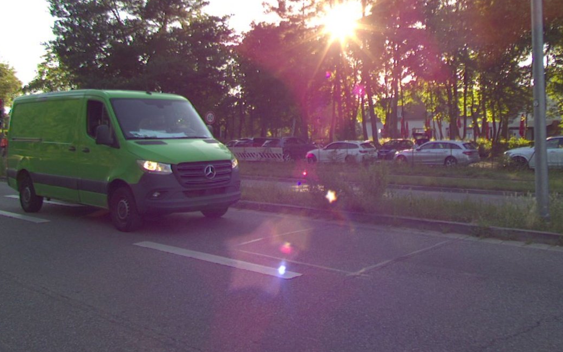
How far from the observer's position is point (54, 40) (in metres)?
31.7

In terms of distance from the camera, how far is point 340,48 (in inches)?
1593

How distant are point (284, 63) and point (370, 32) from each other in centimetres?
1024

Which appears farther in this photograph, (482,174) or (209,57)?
(209,57)

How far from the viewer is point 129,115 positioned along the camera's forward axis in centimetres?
1091

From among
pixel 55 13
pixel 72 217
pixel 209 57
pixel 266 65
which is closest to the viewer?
pixel 72 217

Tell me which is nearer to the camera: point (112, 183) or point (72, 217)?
point (112, 183)

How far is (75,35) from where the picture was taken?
32414 mm

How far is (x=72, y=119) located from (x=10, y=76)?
228 ft

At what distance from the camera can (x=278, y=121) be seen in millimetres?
53951

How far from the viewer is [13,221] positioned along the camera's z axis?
1006 centimetres

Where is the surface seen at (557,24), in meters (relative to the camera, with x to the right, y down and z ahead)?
(20.42, -10.87, 38.10)

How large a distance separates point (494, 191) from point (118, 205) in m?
12.1

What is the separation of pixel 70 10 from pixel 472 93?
31.8 metres

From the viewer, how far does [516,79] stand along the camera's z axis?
34210 millimetres

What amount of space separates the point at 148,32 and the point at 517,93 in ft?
82.5

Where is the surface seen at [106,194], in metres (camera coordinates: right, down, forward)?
(-2.83, 0.27, 8.98)

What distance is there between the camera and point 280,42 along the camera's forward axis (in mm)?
48323

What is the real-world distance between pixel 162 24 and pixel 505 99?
23.3m

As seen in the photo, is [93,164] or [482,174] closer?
[93,164]

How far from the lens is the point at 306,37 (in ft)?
152

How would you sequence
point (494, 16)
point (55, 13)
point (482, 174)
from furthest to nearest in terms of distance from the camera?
point (494, 16)
point (55, 13)
point (482, 174)

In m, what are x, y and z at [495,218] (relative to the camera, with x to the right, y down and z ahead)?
(3.20, 0.62, 7.96)
